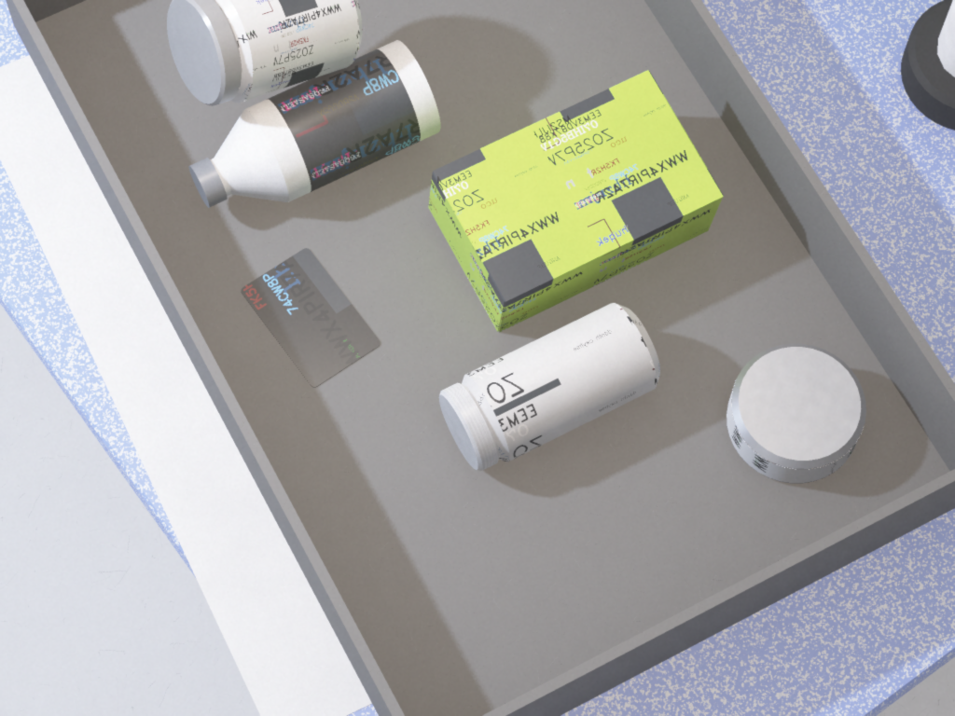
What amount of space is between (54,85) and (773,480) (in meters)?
0.532

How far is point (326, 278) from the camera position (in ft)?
5.025

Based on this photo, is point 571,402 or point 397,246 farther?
point 397,246

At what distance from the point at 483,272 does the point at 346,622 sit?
9.83 inches

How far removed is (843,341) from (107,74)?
1.731ft

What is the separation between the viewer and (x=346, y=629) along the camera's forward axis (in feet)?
4.483

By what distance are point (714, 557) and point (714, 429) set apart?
0.281 ft

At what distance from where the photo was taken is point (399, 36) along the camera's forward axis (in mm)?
1604

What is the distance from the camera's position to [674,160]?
149.7 cm

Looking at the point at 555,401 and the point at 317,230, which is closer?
the point at 555,401

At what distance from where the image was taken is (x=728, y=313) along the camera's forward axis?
152.7cm

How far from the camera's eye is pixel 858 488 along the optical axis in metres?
1.481

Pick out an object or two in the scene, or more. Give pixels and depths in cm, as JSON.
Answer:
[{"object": "jar", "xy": [259, 44], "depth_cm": 145.1}, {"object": "bottle", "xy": [323, 130], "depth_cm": 150.4}]

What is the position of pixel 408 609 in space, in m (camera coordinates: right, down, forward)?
(-0.042, 0.156, 1.446)

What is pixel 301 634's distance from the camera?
1.441 meters

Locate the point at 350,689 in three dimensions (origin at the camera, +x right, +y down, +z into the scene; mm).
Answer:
(-78, 203, 1428)

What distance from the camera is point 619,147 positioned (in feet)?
4.912
